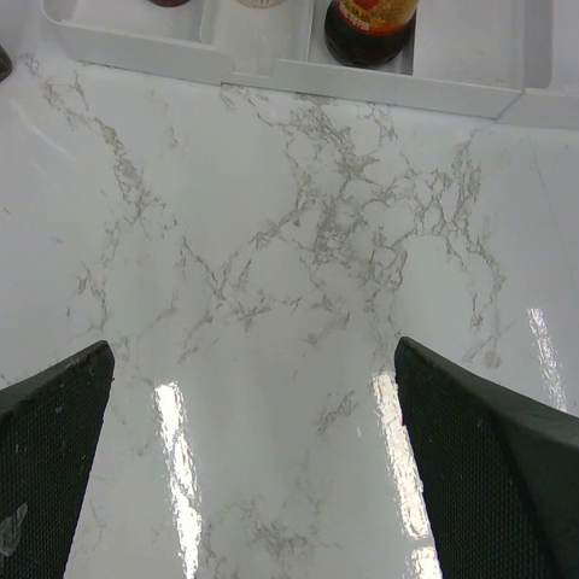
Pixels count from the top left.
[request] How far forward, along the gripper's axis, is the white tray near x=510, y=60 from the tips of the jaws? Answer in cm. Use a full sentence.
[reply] The white tray near x=510, y=60 lies ahead of the gripper tips, along the gripper axis, by 31.1 centimeters.
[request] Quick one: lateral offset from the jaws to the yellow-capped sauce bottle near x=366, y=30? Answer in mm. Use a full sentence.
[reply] Centering the tool tip on the yellow-capped sauce bottle near x=366, y=30 calls for a sideways translation of 81 millimeters right.
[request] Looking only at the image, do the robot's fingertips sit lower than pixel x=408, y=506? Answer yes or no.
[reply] No.
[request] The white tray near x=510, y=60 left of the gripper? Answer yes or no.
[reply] no
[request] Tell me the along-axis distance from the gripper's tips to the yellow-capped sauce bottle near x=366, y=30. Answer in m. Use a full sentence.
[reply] Counting only the direction the gripper points, the yellow-capped sauce bottle near x=366, y=30 is ahead of the jaw tips by 0.277 meters.
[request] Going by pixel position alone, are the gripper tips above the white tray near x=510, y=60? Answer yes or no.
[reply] No.
